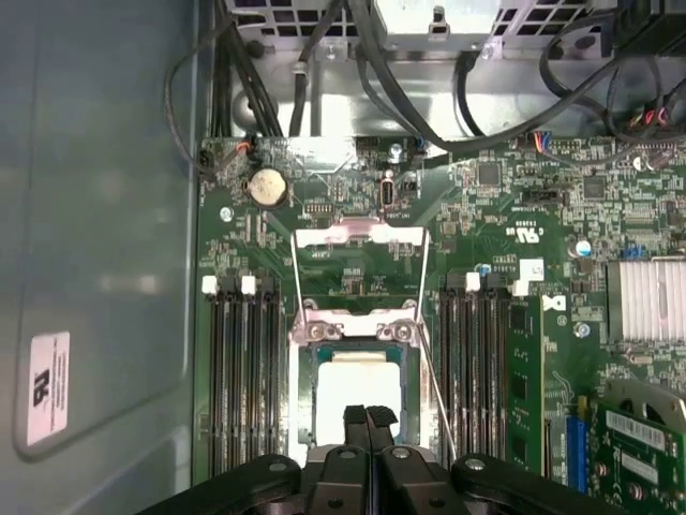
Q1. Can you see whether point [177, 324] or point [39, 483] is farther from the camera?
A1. point [177, 324]

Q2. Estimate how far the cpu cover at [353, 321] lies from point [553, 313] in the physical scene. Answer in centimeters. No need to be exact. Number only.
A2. 11

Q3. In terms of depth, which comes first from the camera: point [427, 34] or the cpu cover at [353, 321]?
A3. point [427, 34]

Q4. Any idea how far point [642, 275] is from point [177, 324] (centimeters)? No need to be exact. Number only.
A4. 24

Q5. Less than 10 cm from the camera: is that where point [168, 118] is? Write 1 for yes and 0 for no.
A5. 0

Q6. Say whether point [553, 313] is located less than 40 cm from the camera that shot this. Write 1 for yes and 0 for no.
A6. 1

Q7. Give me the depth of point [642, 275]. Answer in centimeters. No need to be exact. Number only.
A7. 22

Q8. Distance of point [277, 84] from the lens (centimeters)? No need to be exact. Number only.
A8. 26

